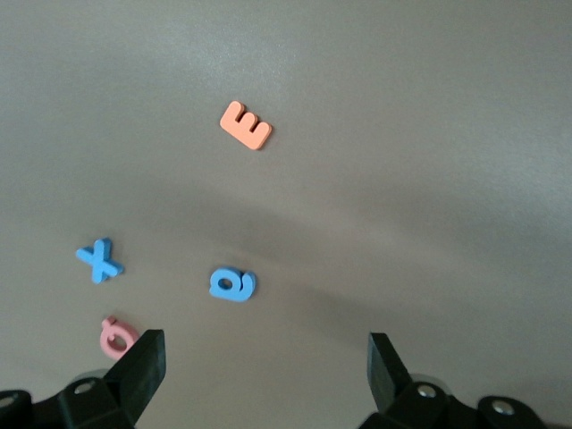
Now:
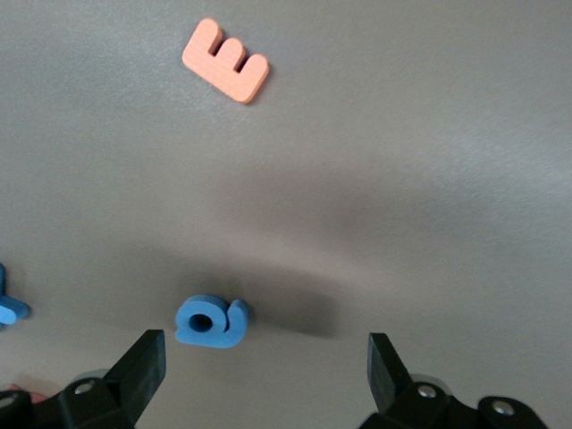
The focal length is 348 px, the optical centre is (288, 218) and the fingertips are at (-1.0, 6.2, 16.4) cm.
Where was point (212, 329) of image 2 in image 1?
[232, 288]
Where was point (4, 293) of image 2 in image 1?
[110, 257]
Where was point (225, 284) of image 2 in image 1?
[241, 260]
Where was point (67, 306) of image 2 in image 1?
[146, 268]
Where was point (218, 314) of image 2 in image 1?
[236, 279]
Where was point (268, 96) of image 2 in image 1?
[271, 145]
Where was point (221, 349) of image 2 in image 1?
[237, 302]
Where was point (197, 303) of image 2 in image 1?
[223, 271]
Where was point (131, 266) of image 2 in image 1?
[185, 246]
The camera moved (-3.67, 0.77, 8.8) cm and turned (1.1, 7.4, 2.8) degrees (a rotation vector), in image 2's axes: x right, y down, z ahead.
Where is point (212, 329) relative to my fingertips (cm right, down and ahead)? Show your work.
In image 1: (232, 288)
Lens distortion: small
Without the rotation = (232, 288) rotated by (-1.1, -7.4, -2.8) degrees = (188, 301)
Parallax in y = 301 − 329 = -28 px
Pixels from centre = 301 − 218 = 83 px
Depth = (focal length × move down − pixels from centre × move ahead) ÷ parallax = (348 × 0.77 − 83 × 8.8) ÷ (-28) = (267.96 − 730.4) ÷ (-28) = -462.44 ÷ (-28) = 16.5 cm
Right of the camera = (x − centre x) × depth ÷ focal length = (212 − 288) × 16.5 ÷ 348 = -3.6 cm
Down from the camera = (y − centre y) × depth ÷ focal length = (329 − 218) × 16.5 ÷ 348 = 5.3 cm
From the fingertips = (right, down, depth) − fingertips = (-3.6, 5.3, 16.5) − (-1.0, 6.2, 16.4) = (-2.6, -0.9, 0.1) cm
Is that point where the fingertips would close? maybe
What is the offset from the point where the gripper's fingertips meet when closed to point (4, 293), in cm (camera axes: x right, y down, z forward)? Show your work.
In image 1: (110, 257)
Lens distortion: small
Without the rotation = (110, 257) rotated by (-1.1, -7.4, -2.8) degrees = (51, 278)
Parallax in x = 51 − 4 = 47 px
Pixels from centre = 51 − 288 = -237 px
Depth = (focal length × move right − pixels from centre × move ahead) ÷ parallax = (348 × (-3.67) − (-237) × 8.8) ÷ 47 = (-1277.16 − (-2085.6)) ÷ 47 = 808.44 ÷ 47 = 17.2 cm
Right of the camera ≈ -14.2 cm
Down from the camera ≈ 3.8 cm
From the fingertips = (right, down, depth) − fingertips = (-14.2, 3.8, 17.2) − (-1.0, 6.2, 16.4) = (-13.2, -2.4, 0.8) cm
Is that point where the fingertips would close? no
